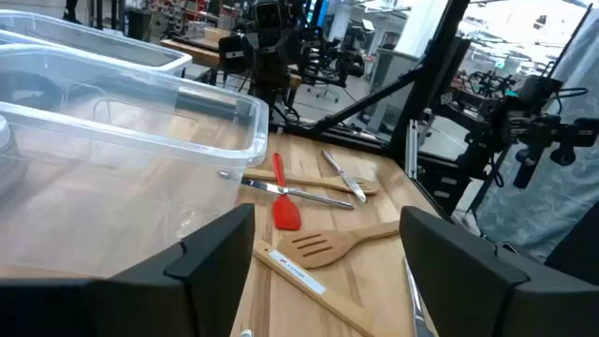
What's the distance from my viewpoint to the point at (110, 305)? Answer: 0.038 m
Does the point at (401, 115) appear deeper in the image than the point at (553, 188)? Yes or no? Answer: no
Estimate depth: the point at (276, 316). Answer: 0.288 m
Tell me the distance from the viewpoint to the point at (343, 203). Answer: 0.507 m
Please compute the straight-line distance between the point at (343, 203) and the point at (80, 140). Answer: 0.383 m
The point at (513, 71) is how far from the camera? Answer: 3.650 m
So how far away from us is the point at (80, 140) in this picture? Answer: 0.199 m
